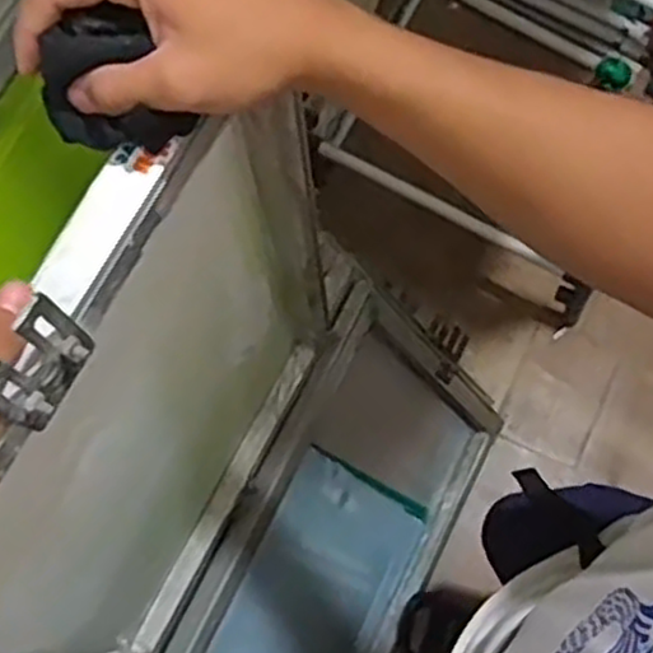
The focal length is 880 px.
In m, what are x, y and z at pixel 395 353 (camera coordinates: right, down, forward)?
(0.096, 0.037, 1.200)

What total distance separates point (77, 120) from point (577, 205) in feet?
0.780

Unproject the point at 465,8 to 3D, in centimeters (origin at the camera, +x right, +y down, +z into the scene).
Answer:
(26.9, -60.9, 169.2)

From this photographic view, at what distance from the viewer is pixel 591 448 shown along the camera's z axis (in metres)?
1.461

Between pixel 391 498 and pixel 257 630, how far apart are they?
28.5 cm

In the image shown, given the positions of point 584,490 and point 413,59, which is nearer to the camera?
point 413,59

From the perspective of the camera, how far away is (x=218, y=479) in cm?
97.8

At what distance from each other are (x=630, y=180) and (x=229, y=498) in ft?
2.457

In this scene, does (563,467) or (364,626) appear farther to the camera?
(563,467)

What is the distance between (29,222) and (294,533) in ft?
1.847

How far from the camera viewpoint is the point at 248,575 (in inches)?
43.56

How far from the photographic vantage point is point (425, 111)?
0.394 meters

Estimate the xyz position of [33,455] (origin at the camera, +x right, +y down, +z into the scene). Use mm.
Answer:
(-197, 88, 614)

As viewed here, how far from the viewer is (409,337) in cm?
121.1

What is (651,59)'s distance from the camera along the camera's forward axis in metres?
1.620

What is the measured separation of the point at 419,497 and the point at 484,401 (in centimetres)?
19.5

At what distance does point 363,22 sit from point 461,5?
55.08 inches

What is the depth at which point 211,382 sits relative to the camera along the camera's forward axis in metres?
0.820

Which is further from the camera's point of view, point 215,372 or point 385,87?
point 215,372

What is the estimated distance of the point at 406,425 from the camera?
127.3cm

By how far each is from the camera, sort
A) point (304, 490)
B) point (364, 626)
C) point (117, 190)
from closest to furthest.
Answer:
point (117, 190) → point (304, 490) → point (364, 626)

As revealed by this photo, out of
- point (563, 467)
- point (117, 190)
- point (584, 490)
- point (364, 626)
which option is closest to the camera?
point (117, 190)

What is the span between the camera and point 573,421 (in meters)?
1.465
